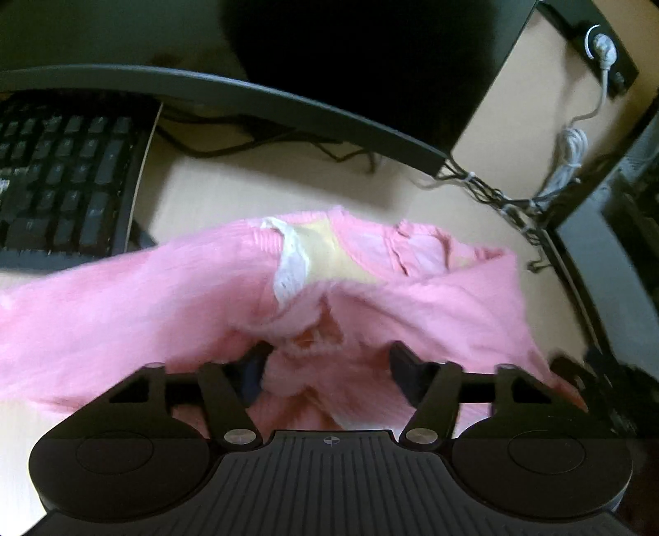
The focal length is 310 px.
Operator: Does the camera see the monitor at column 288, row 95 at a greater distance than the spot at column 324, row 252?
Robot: no
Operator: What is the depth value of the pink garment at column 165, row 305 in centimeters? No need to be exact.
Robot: 13 cm
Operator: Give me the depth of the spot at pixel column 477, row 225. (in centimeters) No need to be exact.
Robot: 36 cm
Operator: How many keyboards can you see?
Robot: One
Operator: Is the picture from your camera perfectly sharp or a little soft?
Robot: A little soft
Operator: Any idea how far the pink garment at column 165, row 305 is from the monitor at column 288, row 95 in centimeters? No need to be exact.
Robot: 12 cm
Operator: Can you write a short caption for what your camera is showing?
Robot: A black gripper reaches over crumpled pink fabric on a desk with a keyboard, a screen and cables.
